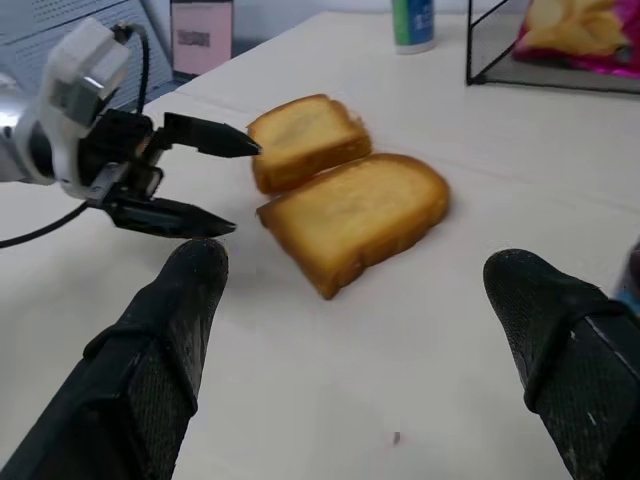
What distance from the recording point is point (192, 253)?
0.094 meters

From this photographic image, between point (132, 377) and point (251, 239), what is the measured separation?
284 mm

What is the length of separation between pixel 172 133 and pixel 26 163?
9.7 centimetres

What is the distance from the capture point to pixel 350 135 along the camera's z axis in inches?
14.52

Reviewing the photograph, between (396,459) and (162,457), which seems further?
(396,459)

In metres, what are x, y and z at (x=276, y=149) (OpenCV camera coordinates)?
(-0.038, -0.089, 0.387)

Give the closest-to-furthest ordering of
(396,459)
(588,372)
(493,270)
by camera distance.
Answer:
(588,372) → (493,270) → (396,459)

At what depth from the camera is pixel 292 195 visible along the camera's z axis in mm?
345

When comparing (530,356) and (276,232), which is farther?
(276,232)

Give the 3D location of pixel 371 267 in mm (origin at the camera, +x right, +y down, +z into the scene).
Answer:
(40, 19, 286)

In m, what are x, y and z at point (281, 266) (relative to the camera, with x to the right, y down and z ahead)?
(-0.027, 0.020, 0.308)

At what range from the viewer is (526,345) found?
8.2 centimetres

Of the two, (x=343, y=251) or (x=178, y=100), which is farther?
(x=178, y=100)

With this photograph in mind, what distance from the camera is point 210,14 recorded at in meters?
0.977

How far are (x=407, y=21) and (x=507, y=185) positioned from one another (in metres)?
0.328

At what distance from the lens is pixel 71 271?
1.189 ft

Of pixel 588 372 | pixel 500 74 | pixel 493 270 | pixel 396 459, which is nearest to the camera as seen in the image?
pixel 588 372

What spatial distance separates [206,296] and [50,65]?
19.4cm

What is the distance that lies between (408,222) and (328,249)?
63 mm

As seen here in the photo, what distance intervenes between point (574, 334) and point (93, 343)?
0.082 meters

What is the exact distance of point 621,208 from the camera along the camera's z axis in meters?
0.276

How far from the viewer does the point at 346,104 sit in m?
0.492

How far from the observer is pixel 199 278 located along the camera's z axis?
8.6cm
